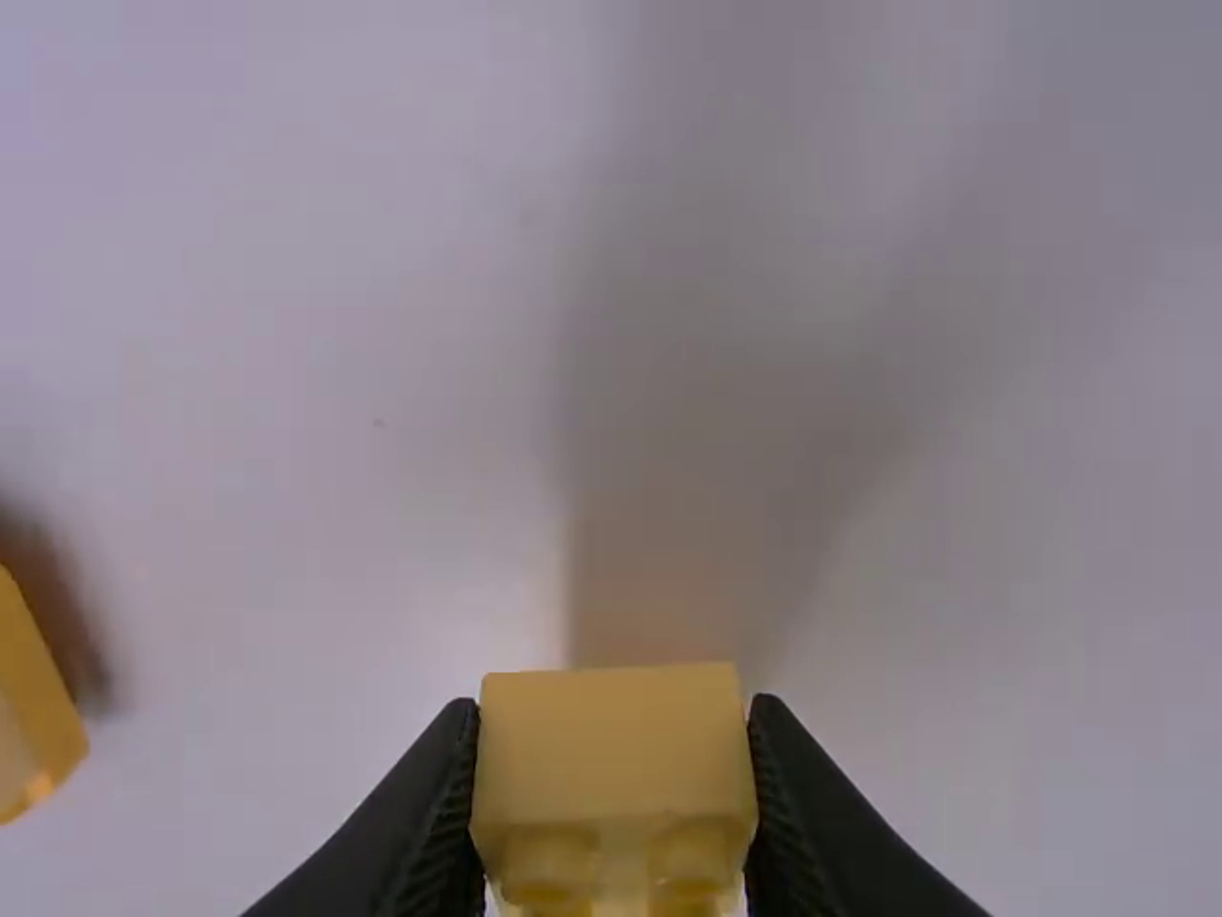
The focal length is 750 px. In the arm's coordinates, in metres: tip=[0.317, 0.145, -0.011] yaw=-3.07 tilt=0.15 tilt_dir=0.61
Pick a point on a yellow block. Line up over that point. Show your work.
Yellow block: pixel (613, 763)
Going straight down, the gripper lands at: (618, 741)
Error right in the picture ≈ 0.000 m
Error up in the picture ≈ 0.006 m, after correcting for the viewing angle (in raw pixels, the point is below the landing spot)
Picture right, in the arm's axes = (cos(yaw), sin(yaw)) = (cos(-3.07), sin(-3.07)) = (-0.997, -0.072)
Picture up, in the arm's axes = (-sin(yaw), cos(yaw)) = (0.072, -0.997)
Move = error right × picture right + error up × picture up = 0.000 × (-0.997, -0.072) + 0.006 × (0.072, -0.997) = (0.000, -0.006) m
New position = tip + move = (0.317, 0.145) + (0.000, -0.006) = (0.317, 0.139) m
Distance to move = √(0.000² + (-0.006)²) = 0.006 m
Already lined up (within 0.02 m)? 0.006 < 0.02, so yes
